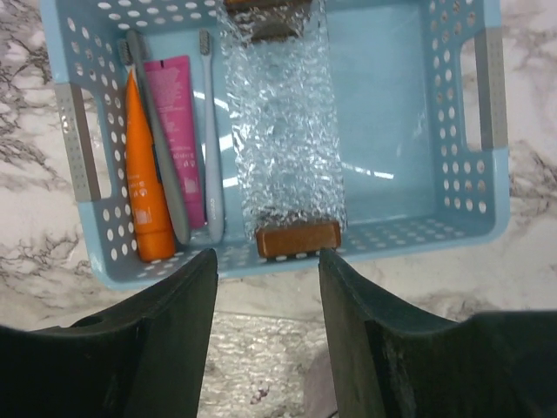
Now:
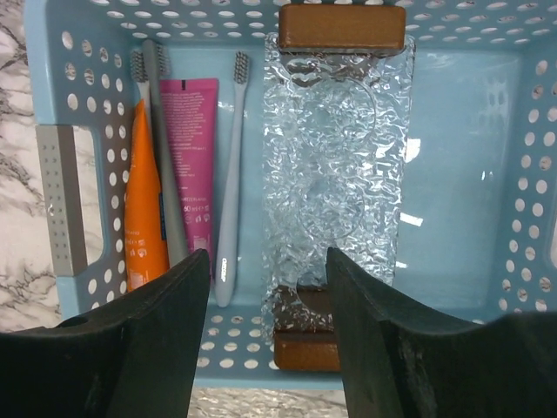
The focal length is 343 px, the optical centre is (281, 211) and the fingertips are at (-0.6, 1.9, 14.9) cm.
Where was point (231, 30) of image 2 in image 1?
[192, 11]
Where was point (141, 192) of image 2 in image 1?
[138, 142]
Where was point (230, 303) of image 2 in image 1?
[222, 239]
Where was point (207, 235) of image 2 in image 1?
[195, 178]
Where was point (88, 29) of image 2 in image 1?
[85, 19]
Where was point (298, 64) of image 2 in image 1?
[241, 17]
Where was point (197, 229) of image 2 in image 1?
[186, 172]
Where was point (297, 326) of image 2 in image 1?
[273, 223]
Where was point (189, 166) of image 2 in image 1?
[173, 123]
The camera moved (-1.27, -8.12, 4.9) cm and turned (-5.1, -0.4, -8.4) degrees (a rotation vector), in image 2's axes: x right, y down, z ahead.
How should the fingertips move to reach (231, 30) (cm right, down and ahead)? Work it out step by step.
Match in image 1: (192, 11)
Lens distortion: small
Corrected for the turn = (192, 11) rotated by (5.1, 0.4, 8.4) degrees = (223, -43)
Parallax in y = -43 - 30 = -73 px
Pixels from centre = -43 - 211 = -254 px
Depth = (focal length · move down - pixels from centre · move ahead) / parallax = (343 · (-8.12) - (-254) · 4.9) / (-73) = (-2785.16 - (-1244.6)) / (-73) = -1540.56 / (-73) = 21.1 cm
Right of the camera ≈ -3.1 cm
Down from the camera ≈ -11.3 cm
Offset = (right, down, depth) - fingertips = (-3.1, -11.3, 21.1) - (-0.6, 1.9, 14.9) = (-2.5, -13.2, 6.2) cm
Between the fingers? no
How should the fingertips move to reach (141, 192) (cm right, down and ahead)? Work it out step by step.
Match in image 1: (138, 142)
Lens distortion: small
Corrected for the turn = (138, 142) rotated by (5.1, 0.4, 8.4) degrees = (151, 89)
Parallax in y = 89 - 192 = -103 px
Pixels from centre = 89 - 211 = -122 px
Depth = (focal length · move down - pixels from centre · move ahead) / parallax = (343 · (-8.12) - (-122) · 4.9) / (-103) = (-2785.16 - (-597.8)) / (-103) = -2187.36 / (-103) = 21.2 cm
Right of the camera = (x - centre x) · depth / focal length = (141 - 281) · 21.2 / 343 = -8.7 cm
Down from the camera = (y - centre y) · depth / focal length = (192 - 211) · 21.2 / 343 = -1.2 cm
Offset = (right, down, depth) - fingertips = (-8.7, -1.2, 21.2) - (-0.6, 1.9, 14.9) = (-8.1, -3.1, 6.3) cm
Between the fingers? no
